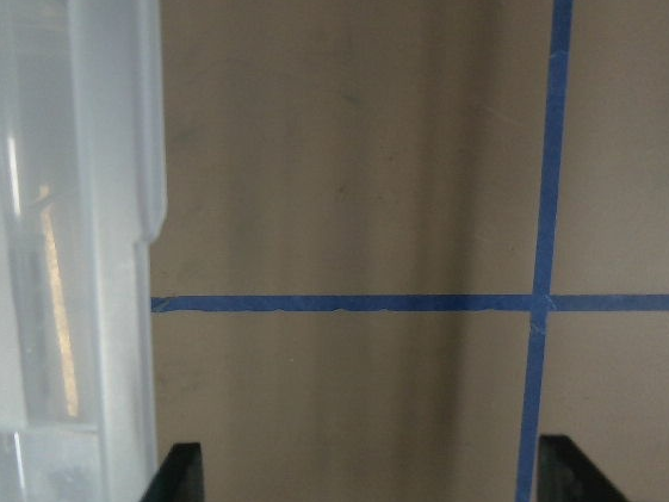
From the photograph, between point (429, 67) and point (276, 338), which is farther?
point (276, 338)

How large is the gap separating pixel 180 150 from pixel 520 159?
185 millimetres

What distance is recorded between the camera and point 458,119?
0.980 ft

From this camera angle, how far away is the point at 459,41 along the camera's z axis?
0.289 m

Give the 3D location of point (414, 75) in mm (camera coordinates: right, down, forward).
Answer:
(42, -92, 293)

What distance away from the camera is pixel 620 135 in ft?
0.986

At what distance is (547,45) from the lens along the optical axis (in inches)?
11.42

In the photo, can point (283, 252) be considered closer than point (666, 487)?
Yes

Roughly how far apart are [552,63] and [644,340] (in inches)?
6.65

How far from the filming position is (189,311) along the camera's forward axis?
32.4cm

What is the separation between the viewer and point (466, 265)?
0.317 m

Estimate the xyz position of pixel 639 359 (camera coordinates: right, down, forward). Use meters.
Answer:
(0.181, 0.064, 0.331)

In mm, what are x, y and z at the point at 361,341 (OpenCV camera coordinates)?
(16, 54, 328)

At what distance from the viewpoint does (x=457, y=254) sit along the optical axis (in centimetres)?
31.6

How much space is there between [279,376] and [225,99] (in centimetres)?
16.3

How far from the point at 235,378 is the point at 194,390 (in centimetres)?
2.6

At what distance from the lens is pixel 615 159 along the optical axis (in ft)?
0.996

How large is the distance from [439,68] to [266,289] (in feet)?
0.505

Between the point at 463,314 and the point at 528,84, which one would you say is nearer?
the point at 528,84

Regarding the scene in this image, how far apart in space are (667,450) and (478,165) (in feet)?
0.710

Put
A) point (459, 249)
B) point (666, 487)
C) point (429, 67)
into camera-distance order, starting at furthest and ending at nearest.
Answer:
point (666, 487)
point (459, 249)
point (429, 67)

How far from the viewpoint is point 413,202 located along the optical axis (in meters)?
0.309

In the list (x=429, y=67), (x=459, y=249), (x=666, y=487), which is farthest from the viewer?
(x=666, y=487)
